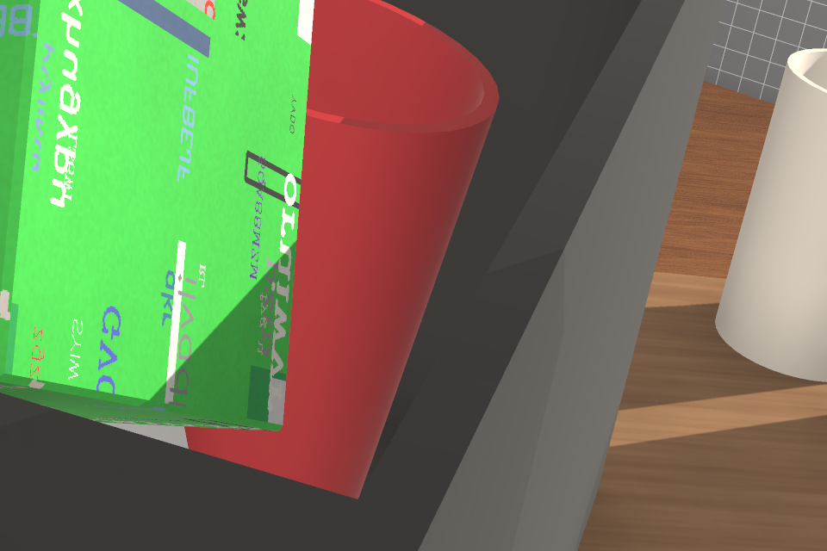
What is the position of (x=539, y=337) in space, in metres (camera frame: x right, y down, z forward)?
(0.015, 0.008, 0.217)

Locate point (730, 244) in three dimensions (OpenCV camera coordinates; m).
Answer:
(0.445, -0.044, 2.500)

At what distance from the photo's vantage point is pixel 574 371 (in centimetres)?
29.9

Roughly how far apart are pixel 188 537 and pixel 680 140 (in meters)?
0.332

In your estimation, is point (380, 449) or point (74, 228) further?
point (380, 449)

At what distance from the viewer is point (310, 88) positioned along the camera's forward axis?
0.372 m

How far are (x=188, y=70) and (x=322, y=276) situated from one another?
0.109 metres

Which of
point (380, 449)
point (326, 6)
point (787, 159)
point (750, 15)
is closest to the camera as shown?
point (326, 6)

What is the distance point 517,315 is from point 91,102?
0.052 meters

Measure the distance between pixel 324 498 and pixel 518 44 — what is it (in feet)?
1.239

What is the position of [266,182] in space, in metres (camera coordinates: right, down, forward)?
(-0.019, -0.012, 0.234)

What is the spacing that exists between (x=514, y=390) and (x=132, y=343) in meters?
0.044

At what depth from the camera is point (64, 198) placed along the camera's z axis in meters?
0.183

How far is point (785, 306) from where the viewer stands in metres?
0.673

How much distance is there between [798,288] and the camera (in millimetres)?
668

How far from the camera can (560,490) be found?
14.11 inches

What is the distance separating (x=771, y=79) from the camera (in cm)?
306.3

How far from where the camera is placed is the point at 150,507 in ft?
0.521

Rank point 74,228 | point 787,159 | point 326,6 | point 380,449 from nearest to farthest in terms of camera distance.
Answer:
point 74,228, point 326,6, point 380,449, point 787,159

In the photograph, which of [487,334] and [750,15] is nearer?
[487,334]

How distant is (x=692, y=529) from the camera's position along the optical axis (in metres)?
0.574

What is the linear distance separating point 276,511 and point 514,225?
0.241 feet

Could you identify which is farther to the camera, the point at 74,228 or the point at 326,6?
the point at 326,6
